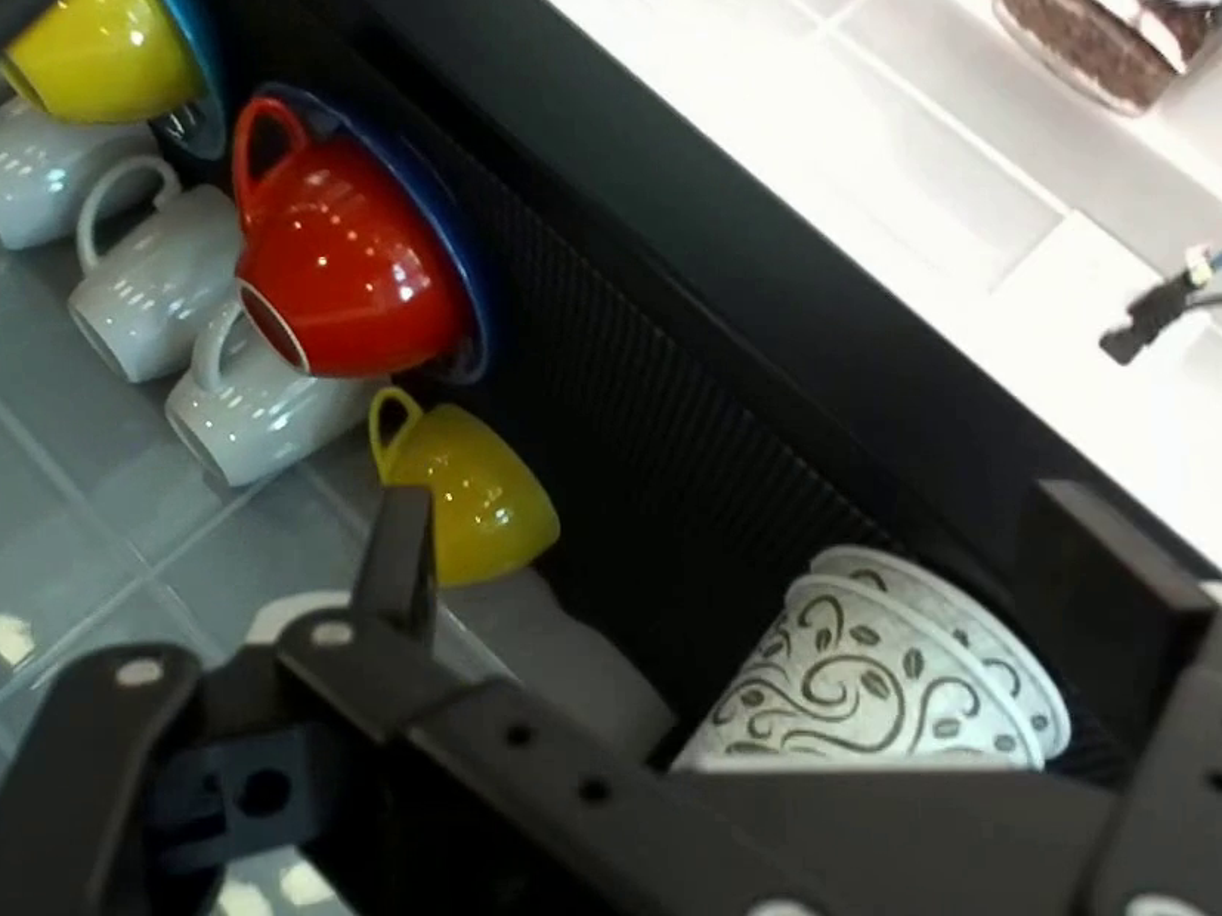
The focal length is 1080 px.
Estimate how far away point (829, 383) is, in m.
0.30
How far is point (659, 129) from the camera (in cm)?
33.3
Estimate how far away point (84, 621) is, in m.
0.58
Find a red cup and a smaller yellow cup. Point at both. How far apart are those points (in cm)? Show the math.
Red cup: at (356, 259), depth ≈ 37.5 cm
Smaller yellow cup: at (475, 503), depth ≈ 51.4 cm
Gap across the image ≈ 10.5 cm
Depth gap = 51.4 - 37.5 = 13.9 cm
Total distance = √(gap across the image² + depth gap²) = √(10.5² + 13.9²) = 17.4 cm
